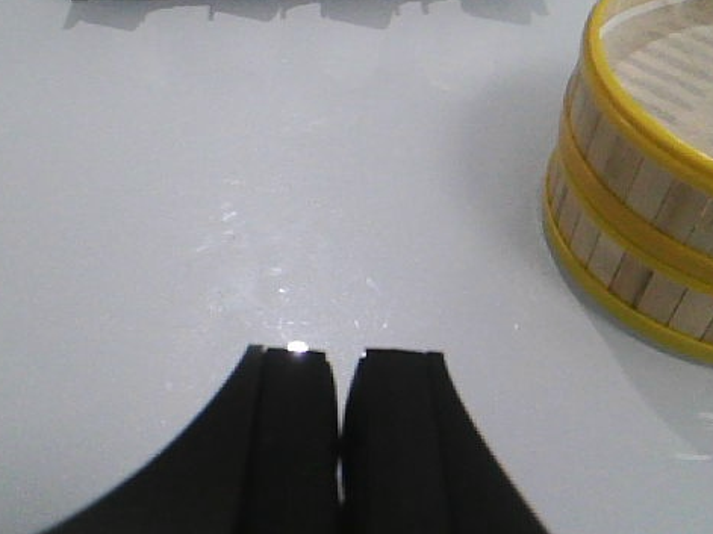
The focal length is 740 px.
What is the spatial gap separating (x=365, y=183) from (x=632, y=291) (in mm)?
183

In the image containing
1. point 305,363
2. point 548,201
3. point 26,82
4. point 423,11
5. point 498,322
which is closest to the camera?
point 305,363

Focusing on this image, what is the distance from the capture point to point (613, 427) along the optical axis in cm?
39.6

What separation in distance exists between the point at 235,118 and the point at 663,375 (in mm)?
333

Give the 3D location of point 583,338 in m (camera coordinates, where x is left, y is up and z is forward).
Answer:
(-0.129, -0.040, 0.429)

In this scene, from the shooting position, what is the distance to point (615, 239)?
0.40 meters

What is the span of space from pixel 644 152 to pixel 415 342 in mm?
159

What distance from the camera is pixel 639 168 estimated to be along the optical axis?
36.5 cm

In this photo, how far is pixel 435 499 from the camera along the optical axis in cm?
8.3

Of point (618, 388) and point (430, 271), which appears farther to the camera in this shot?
point (430, 271)

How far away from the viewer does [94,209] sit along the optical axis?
488mm

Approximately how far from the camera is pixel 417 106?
1.806ft

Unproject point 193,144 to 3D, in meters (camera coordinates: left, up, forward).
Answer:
(0.117, 0.087, 0.524)

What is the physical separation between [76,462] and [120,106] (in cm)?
27.8

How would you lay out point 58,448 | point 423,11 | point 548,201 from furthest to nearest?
point 423,11 > point 548,201 > point 58,448

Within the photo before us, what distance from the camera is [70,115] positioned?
0.55 meters

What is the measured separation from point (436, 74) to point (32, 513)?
0.40m

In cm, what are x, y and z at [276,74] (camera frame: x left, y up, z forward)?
(6.3, 15.0, 57.4)

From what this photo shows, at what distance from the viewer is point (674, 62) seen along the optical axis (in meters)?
0.42

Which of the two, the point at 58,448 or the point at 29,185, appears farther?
the point at 29,185

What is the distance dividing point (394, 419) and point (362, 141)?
44.1 cm

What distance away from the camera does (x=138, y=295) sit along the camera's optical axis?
0.45 m

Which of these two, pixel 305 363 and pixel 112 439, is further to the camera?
pixel 112 439
